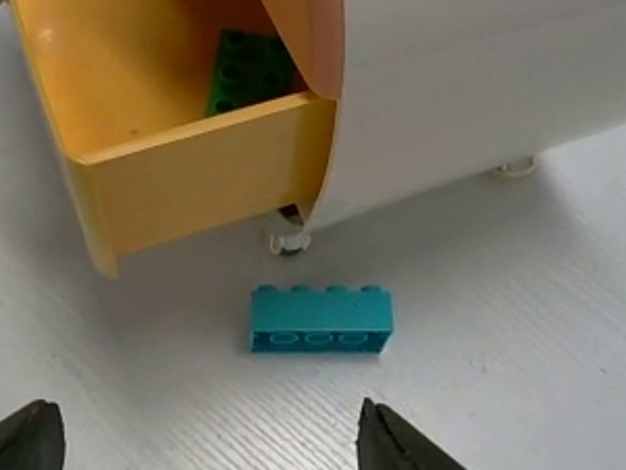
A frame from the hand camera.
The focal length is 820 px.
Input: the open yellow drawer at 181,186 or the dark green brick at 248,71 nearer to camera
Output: The open yellow drawer is closest.
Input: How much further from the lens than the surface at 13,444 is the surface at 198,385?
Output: The gap is 26.0cm.
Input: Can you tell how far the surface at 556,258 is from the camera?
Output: 42.4cm or so.
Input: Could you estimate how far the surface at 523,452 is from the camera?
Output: Close to 37.7cm.
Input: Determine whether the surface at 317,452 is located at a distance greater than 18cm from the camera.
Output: yes
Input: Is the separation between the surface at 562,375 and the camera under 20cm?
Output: no
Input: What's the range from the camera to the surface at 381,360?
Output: It's about 39.0cm away.
